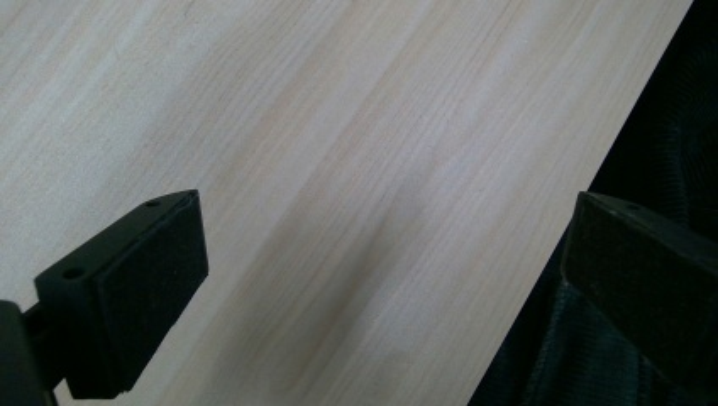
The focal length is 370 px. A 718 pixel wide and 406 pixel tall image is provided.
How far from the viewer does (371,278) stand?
145mm

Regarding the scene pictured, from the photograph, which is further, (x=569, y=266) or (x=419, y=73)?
(x=419, y=73)

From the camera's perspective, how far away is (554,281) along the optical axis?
0.173 meters

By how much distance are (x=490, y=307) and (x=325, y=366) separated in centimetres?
7.2

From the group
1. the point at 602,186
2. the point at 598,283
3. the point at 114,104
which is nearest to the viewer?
the point at 598,283

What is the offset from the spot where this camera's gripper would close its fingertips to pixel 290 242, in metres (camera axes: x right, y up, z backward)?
(-0.036, -0.013, -0.028)

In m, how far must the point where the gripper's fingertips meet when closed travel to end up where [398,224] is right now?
0.038

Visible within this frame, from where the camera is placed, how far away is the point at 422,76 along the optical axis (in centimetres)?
15.4

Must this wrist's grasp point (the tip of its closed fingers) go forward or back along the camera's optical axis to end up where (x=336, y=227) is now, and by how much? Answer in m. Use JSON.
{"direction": "forward", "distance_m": 0.032}

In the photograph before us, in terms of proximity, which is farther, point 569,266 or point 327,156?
point 327,156

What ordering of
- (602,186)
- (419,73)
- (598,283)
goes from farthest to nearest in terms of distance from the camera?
(602,186), (419,73), (598,283)

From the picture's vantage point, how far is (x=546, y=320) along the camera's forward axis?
0.171m

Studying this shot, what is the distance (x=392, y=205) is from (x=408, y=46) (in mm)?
67

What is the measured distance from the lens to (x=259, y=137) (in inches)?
5.47

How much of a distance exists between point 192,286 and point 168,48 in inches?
3.75

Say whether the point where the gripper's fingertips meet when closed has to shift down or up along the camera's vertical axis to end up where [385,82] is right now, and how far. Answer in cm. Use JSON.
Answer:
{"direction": "up", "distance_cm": 5.2}

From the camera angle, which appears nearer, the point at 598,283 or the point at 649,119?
the point at 598,283

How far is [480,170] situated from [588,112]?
2.50 inches

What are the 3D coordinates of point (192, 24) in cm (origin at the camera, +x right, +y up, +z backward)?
(-6.2, 6.7, -13.6)

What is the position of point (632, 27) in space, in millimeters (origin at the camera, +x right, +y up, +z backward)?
(133, 86, -178)

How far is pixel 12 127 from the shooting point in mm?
122

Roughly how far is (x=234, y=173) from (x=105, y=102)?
0.164ft

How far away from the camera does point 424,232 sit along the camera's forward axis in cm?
15.1

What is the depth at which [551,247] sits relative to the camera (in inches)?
6.41

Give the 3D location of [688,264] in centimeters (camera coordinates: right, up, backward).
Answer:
(5.6, -1.0, -6.2)

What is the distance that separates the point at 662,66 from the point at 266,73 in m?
0.200

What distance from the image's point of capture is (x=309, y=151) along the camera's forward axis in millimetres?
143
